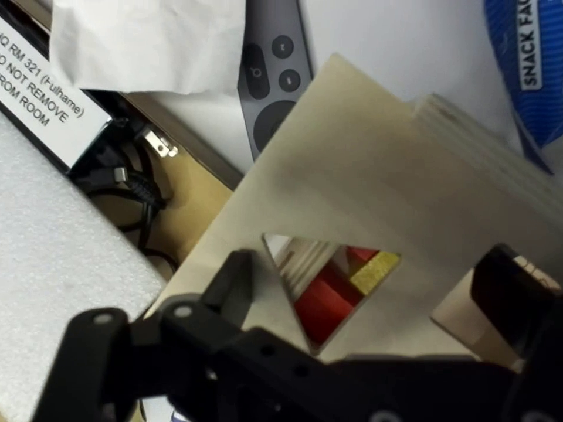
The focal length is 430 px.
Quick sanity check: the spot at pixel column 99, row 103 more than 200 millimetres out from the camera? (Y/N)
Y.
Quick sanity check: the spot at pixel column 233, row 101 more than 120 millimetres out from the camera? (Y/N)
Y.
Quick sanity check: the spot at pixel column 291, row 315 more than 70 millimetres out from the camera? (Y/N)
Y.
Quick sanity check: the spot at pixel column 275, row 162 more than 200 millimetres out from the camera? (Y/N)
N.
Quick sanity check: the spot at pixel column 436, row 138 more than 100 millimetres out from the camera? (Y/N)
Y.
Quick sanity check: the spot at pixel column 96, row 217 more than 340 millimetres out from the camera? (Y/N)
N.
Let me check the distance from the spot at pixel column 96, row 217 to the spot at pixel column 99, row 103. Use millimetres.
66 millimetres.
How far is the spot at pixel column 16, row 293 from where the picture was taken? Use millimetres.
243 millimetres.
